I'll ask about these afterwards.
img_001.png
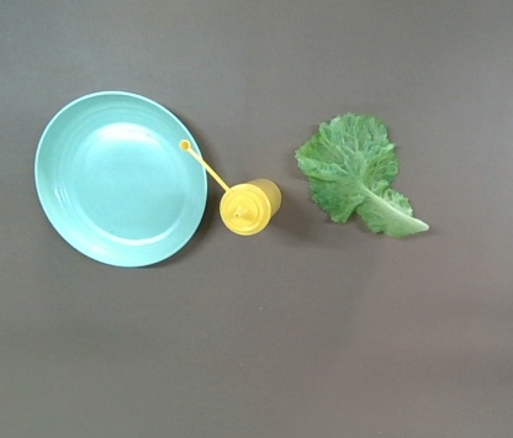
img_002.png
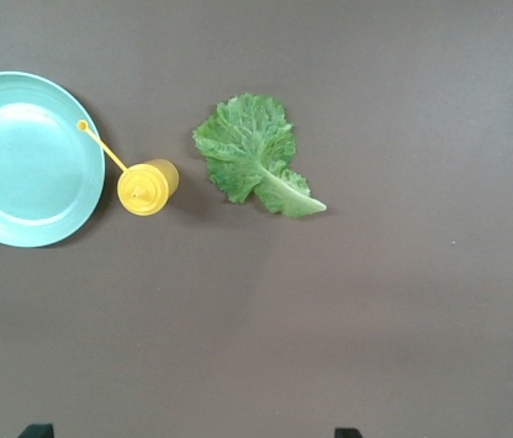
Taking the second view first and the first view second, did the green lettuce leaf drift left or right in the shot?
right

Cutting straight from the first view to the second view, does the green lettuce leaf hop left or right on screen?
left

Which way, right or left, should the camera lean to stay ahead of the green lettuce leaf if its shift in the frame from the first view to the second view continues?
left

